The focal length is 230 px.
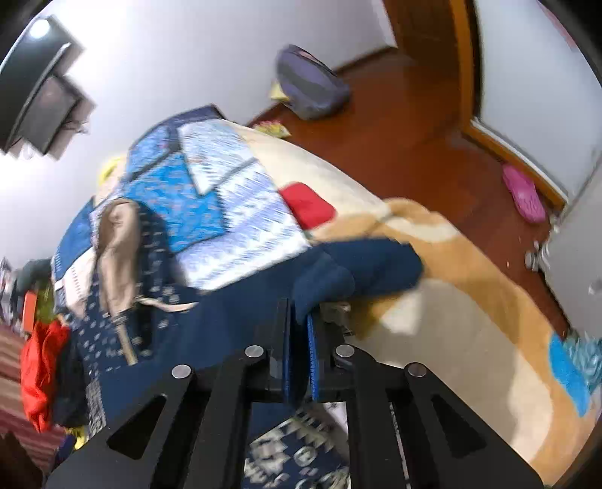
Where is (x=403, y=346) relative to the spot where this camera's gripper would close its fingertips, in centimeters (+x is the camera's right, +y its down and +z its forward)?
(7.2, 2.8, 0.3)

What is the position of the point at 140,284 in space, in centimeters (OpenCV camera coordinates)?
(-20.9, 4.9, 26.5)

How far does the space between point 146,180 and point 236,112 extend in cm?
101.6

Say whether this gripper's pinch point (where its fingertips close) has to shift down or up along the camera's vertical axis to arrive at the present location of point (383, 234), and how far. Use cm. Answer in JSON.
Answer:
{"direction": "up", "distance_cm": 4.9}

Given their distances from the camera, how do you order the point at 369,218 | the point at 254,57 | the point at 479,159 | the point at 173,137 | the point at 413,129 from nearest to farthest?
1. the point at 369,218
2. the point at 173,137
3. the point at 479,159
4. the point at 413,129
5. the point at 254,57

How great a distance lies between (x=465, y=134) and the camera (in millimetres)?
699

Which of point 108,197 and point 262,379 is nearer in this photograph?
point 262,379

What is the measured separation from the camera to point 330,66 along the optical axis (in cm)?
116.7

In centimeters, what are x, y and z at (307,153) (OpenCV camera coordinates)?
(2.4, -16.9, 38.7)

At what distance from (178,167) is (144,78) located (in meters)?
0.962

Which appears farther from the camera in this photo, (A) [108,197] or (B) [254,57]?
(B) [254,57]

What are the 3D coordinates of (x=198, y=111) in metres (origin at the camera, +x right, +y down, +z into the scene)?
(-0.286, -0.413, 0.566)

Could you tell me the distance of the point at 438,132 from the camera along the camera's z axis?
0.764 meters

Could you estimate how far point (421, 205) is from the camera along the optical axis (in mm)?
690

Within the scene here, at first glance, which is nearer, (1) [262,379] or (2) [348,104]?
(1) [262,379]

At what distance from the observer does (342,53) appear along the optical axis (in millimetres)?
1119

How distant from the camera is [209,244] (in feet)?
0.962

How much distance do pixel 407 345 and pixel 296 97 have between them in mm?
1240

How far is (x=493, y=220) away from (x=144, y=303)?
0.898 meters

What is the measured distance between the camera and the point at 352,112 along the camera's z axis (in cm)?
102.2

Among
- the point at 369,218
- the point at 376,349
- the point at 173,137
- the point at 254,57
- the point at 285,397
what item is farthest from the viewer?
the point at 254,57

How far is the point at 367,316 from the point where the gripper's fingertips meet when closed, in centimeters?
5.5

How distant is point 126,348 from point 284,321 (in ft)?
0.850

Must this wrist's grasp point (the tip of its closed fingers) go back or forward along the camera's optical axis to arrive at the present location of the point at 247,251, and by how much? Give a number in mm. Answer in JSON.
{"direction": "forward", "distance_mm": 128}

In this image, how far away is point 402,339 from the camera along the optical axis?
13.5cm

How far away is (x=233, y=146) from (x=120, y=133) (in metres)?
1.070

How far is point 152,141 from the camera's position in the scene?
1.569ft
